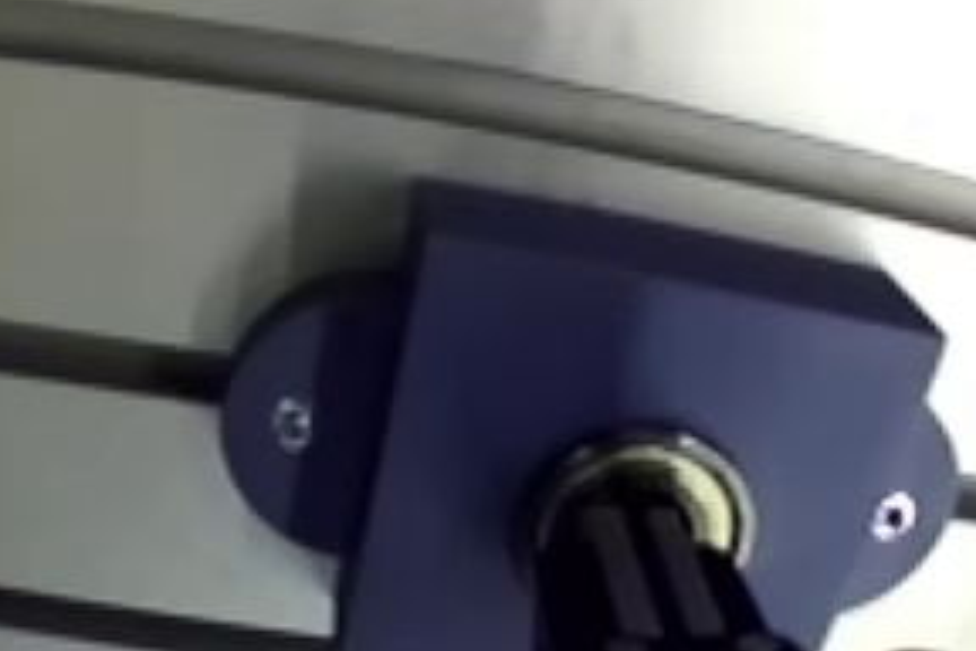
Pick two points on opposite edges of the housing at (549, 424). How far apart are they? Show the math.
Physical size ≈ 10.3 cm
Opposite edges: (225, 458), (929, 386)
Apparent size = √((929 − 225)² + (458 − 386)²) = 708 px
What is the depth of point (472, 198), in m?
0.177
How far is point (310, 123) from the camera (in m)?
0.179
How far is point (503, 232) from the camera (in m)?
0.167
